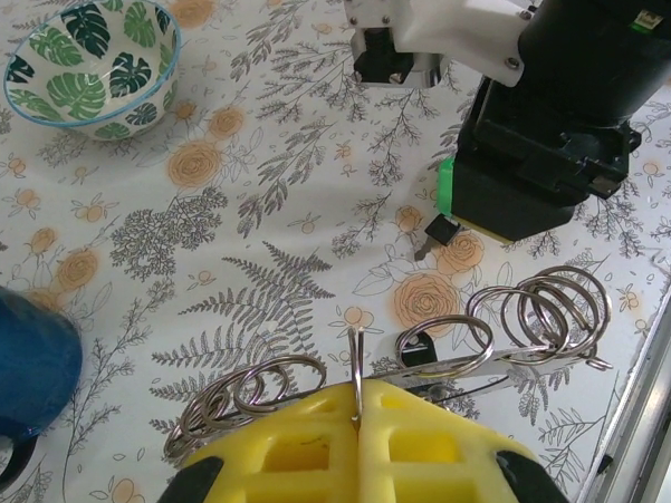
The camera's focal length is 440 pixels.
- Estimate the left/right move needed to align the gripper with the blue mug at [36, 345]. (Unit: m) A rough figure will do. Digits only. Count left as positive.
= +0.17
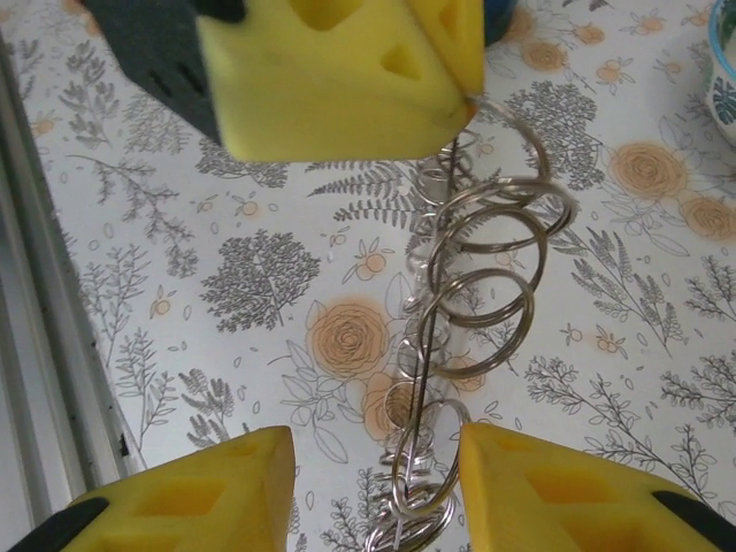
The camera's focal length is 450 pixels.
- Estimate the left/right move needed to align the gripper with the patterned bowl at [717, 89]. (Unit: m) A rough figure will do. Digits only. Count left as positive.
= -0.18
